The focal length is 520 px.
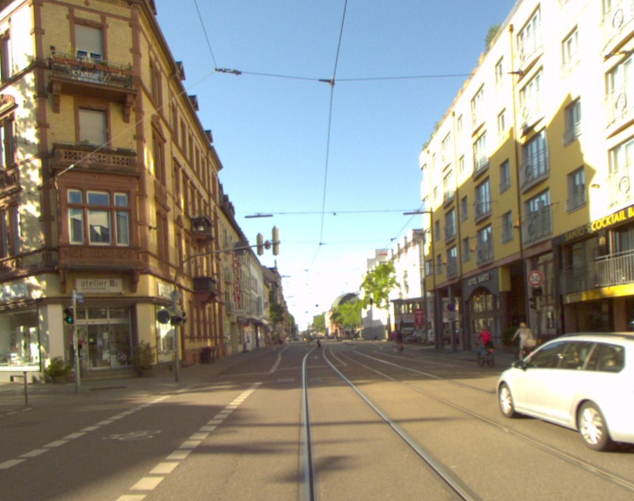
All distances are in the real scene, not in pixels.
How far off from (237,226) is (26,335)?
103 feet

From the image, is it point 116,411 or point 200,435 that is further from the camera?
point 116,411

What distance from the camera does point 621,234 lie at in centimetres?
1927

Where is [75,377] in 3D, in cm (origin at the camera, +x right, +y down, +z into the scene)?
(-1002, 524, 2032)

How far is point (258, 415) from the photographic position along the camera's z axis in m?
10.7

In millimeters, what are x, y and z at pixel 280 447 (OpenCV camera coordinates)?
(-580, 2978, 7398)

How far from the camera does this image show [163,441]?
8.19m

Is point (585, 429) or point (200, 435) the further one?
point (200, 435)

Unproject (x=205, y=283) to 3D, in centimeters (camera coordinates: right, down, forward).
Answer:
(-717, 221, 3259)

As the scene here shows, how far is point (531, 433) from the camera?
7534 millimetres

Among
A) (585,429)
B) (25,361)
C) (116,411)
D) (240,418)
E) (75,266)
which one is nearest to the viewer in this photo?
(585,429)

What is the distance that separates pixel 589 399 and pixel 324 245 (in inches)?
678

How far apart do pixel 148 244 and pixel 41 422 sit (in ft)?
40.1

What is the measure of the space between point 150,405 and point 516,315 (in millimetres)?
28683

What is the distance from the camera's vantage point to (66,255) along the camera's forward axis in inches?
786

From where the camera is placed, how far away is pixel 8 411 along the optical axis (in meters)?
14.1

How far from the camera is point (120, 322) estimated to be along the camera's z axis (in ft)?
74.3

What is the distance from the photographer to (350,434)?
8.27 metres

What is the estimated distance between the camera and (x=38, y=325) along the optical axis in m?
20.3

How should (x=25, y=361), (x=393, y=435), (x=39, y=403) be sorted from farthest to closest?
(x=25, y=361), (x=39, y=403), (x=393, y=435)

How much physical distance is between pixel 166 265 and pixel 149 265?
3053 millimetres

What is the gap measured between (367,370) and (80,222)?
1380 cm

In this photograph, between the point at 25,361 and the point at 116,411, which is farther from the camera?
the point at 25,361
